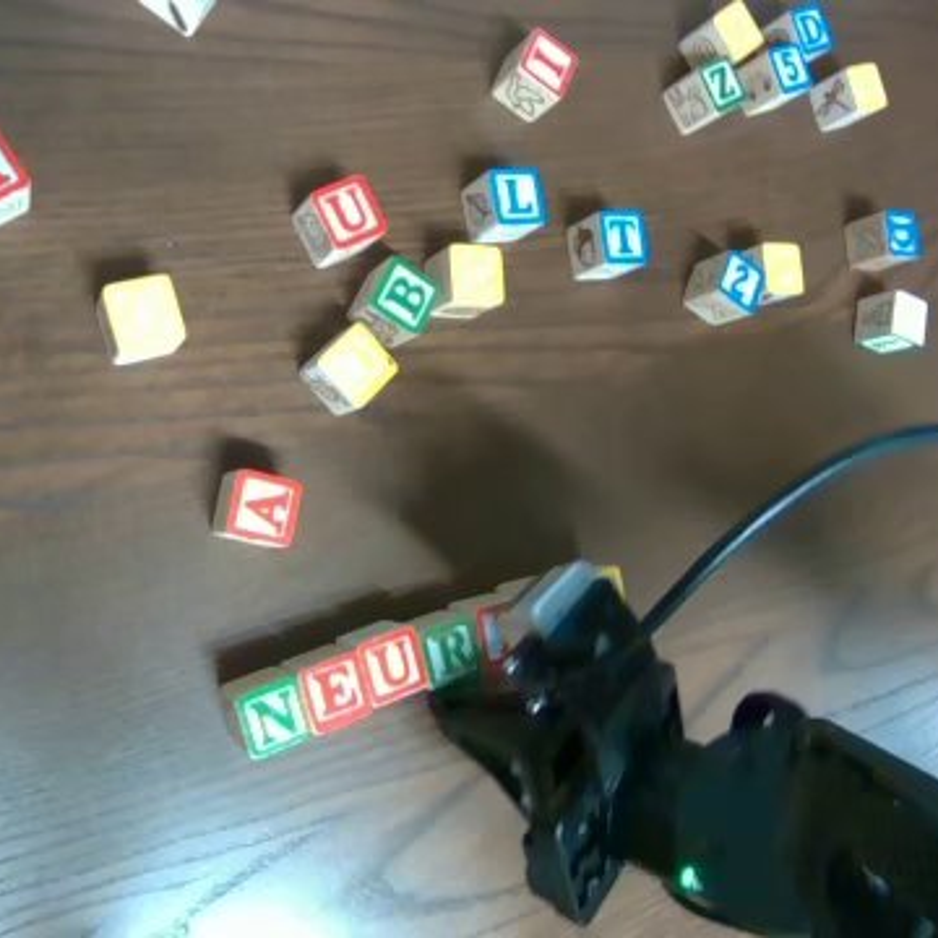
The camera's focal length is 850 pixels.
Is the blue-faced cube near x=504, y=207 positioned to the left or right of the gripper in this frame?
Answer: right
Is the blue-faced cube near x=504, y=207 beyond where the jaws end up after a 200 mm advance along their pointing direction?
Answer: yes
